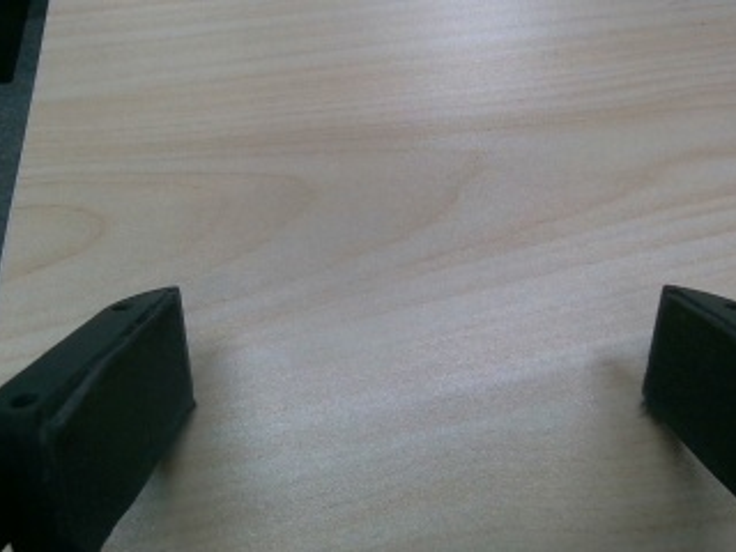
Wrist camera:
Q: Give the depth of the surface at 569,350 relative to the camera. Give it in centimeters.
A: Depth: 10.1 cm.
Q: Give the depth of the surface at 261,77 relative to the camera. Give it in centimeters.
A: Depth: 13.7 cm.
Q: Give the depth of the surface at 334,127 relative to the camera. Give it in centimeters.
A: Depth: 12.9 cm.
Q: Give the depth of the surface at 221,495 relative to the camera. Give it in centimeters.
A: Depth: 9.0 cm.
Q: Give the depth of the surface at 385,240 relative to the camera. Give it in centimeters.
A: Depth: 11.3 cm.
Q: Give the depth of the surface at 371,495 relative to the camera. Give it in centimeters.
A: Depth: 8.9 cm.
